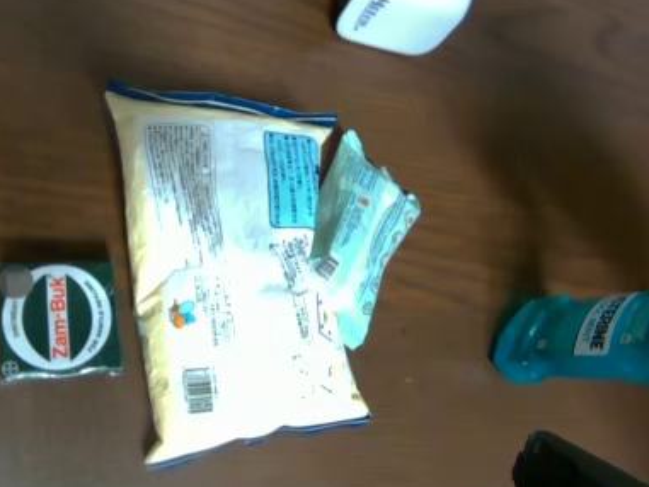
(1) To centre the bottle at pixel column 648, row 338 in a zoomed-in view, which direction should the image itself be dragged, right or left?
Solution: Left.
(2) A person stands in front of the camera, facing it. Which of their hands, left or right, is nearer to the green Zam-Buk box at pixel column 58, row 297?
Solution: Right.
